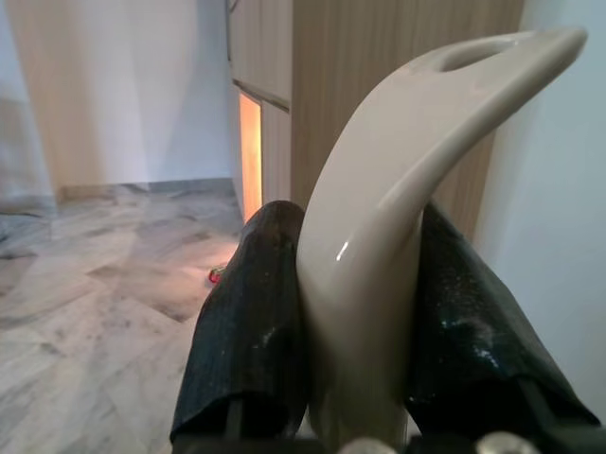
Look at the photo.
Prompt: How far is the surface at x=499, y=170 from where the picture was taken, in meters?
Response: ~0.808 meters

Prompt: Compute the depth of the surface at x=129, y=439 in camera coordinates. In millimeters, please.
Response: ~901 millimeters

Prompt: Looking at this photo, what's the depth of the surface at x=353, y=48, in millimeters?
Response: ~654 millimeters

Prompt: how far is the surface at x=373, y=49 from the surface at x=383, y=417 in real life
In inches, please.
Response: ~27.2 inches

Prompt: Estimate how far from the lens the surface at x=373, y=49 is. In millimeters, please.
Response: ~661 millimeters

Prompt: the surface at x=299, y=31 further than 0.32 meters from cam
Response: yes

